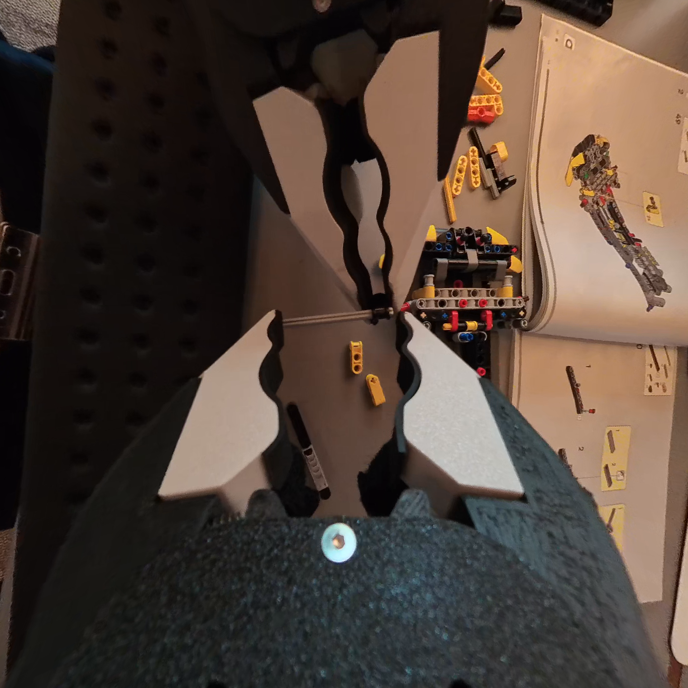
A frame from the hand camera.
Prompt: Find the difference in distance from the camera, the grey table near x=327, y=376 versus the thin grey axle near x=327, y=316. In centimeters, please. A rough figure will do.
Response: 7

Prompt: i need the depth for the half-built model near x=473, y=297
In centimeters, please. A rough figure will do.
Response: 21

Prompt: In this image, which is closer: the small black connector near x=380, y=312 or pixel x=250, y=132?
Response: pixel x=250, y=132

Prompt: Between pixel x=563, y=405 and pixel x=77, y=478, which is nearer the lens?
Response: pixel x=77, y=478

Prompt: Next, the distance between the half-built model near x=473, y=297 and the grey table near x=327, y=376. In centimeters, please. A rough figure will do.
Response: 12

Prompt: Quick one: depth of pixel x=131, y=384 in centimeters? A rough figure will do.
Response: 16

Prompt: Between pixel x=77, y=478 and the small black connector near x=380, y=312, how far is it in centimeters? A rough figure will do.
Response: 18

